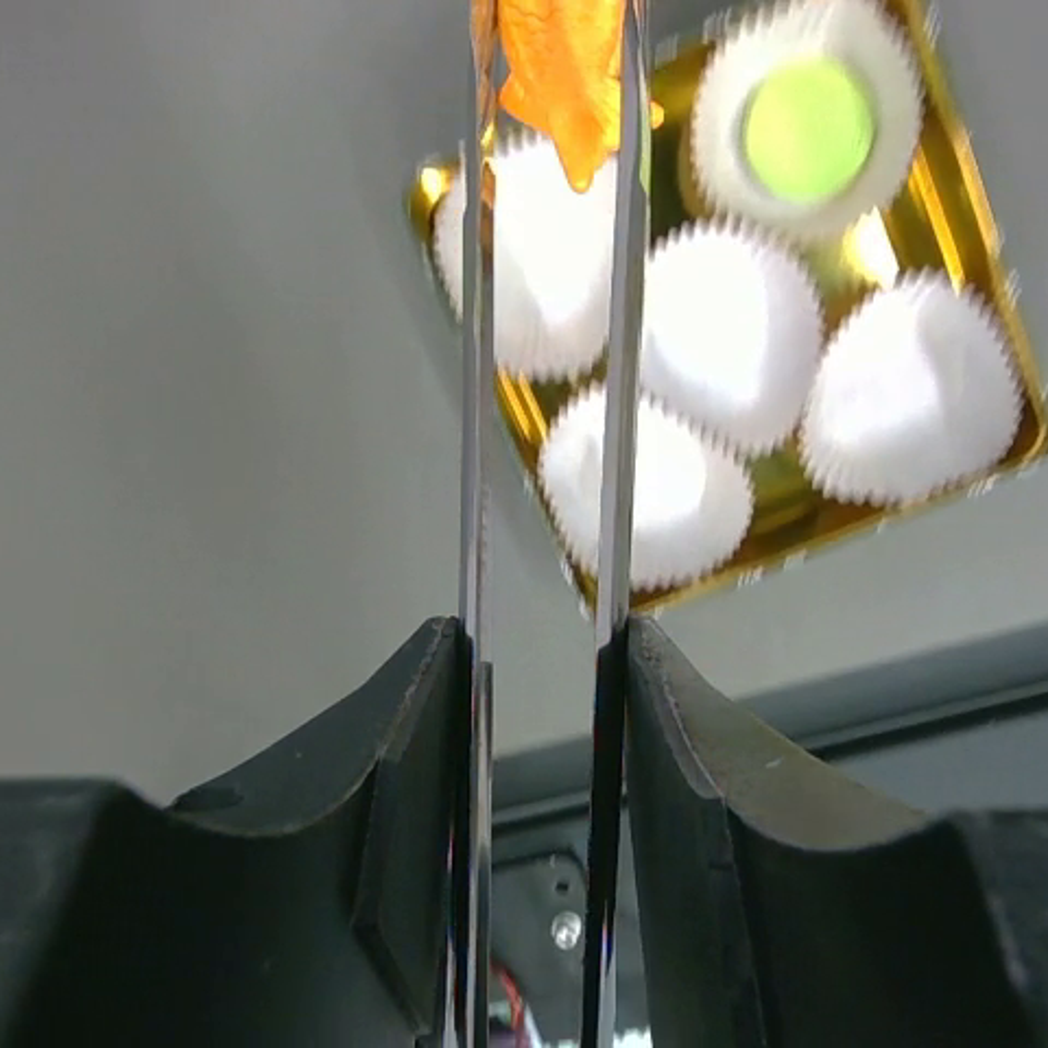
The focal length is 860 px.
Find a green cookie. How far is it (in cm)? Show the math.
Location: (808, 127)
Edge pixels: (760, 85), (853, 177)
Size in the image = √((853 − 760)² + (177 − 85)²) = 131 px
True size ≈ 4.3 cm
Distance = focal length × true size ÷ size in the image = 860 × 4.3 ÷ 131 = 28.2 cm
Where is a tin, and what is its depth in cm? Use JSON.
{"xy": [966, 210], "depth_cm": 27.3}
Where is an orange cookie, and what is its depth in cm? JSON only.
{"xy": [557, 62], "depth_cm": 20.0}
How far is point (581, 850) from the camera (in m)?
0.385
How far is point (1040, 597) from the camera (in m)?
0.348
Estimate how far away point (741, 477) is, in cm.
30.9
